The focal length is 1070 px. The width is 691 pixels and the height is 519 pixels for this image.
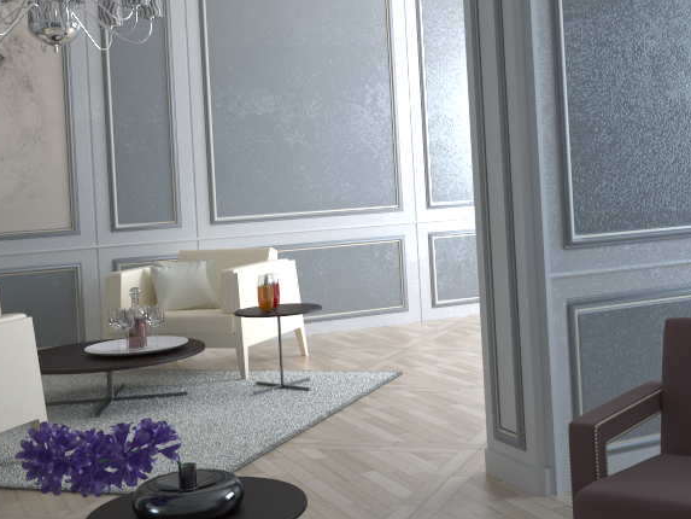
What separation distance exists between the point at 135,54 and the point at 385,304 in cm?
224

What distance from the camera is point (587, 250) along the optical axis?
10.8 feet

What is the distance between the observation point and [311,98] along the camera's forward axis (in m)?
6.79

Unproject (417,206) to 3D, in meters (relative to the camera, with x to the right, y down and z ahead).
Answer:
(0.48, -0.35, 7.11)

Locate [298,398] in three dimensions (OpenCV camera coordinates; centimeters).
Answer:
(-21, 62, 491)

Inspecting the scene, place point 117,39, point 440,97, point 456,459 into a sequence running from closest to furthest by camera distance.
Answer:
point 456,459 → point 117,39 → point 440,97

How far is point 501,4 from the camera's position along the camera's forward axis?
3.23 metres

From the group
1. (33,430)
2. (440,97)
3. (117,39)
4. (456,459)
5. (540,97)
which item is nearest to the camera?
(33,430)

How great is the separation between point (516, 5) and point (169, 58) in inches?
143

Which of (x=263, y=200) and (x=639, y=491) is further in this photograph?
(x=263, y=200)

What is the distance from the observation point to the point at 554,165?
3.24m

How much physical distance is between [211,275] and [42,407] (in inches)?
78.9

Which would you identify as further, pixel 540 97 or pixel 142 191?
pixel 142 191

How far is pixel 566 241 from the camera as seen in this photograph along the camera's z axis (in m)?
3.26

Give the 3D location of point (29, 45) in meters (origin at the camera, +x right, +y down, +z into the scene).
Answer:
(-1.79, -1.22, 6.14)

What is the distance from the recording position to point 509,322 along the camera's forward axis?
3365 millimetres

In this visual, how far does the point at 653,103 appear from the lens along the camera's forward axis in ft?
11.1

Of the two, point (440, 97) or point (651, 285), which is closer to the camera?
point (651, 285)

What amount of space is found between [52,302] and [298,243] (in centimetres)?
150

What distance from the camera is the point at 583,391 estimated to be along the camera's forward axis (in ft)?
10.9

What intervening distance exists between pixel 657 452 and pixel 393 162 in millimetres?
3858

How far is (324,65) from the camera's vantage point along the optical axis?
6.81 meters

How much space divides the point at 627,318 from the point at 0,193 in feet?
13.1
